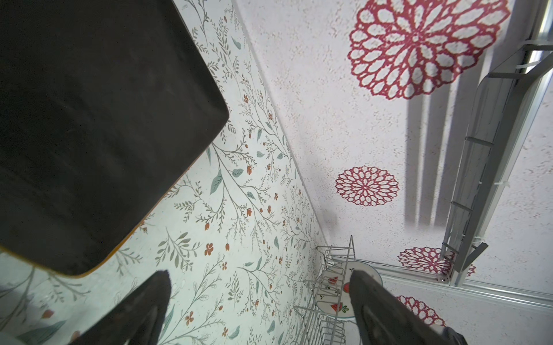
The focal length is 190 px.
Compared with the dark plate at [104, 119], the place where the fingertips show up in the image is lower.
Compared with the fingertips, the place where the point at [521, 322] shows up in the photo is lower.
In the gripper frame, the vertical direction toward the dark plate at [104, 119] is up.
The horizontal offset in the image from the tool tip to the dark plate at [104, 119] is 11.4 centimeters left.
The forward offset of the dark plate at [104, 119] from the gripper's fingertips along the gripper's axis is 8.5 centimeters.
